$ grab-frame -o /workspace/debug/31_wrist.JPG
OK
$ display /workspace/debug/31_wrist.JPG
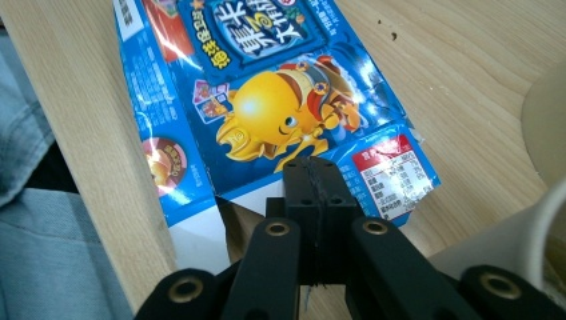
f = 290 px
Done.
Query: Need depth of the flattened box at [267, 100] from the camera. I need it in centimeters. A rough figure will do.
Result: 13
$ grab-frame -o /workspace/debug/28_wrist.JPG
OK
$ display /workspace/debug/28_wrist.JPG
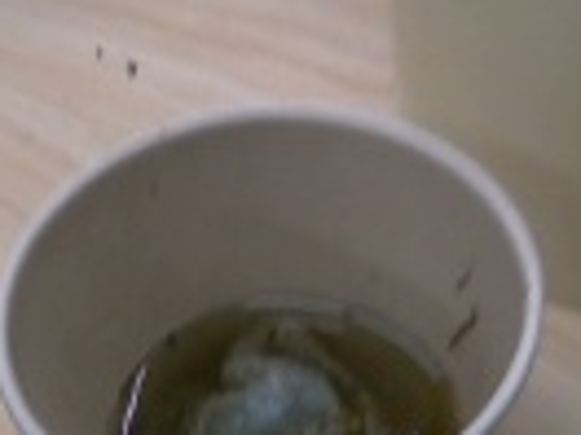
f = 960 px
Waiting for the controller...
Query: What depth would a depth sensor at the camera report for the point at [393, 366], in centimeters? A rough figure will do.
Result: 17
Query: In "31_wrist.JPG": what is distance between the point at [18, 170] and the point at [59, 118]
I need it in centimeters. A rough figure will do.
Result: 5
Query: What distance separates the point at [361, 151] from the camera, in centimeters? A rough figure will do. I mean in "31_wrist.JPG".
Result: 12
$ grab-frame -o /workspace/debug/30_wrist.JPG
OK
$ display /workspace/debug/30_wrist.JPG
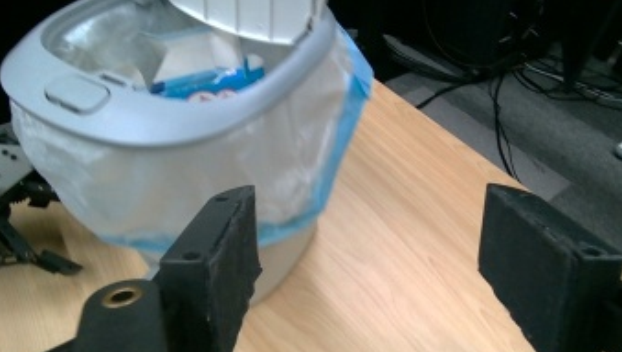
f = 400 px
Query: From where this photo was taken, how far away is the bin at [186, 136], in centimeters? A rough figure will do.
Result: 22
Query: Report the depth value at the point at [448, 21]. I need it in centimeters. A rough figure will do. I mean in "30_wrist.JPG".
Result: 168
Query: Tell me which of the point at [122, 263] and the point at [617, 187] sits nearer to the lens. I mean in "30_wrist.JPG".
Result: point at [122, 263]
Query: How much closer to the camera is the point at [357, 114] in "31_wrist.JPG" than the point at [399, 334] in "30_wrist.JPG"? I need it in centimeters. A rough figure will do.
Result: 26
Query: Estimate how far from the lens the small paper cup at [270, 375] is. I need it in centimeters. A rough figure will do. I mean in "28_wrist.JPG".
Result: 17
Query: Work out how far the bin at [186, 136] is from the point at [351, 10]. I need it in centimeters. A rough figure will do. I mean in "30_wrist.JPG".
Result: 166
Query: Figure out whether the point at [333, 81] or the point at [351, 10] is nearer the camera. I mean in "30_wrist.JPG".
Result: point at [333, 81]
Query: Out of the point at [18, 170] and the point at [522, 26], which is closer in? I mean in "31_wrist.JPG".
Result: point at [18, 170]
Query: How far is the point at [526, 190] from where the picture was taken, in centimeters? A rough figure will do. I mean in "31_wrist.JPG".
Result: 15
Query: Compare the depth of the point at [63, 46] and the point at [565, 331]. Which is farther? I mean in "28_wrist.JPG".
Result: point at [63, 46]
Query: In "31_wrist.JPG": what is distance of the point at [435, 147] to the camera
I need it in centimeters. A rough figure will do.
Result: 15
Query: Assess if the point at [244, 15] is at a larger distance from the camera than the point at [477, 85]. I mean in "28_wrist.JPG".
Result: yes
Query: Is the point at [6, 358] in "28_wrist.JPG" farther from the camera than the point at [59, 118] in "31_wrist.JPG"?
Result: no
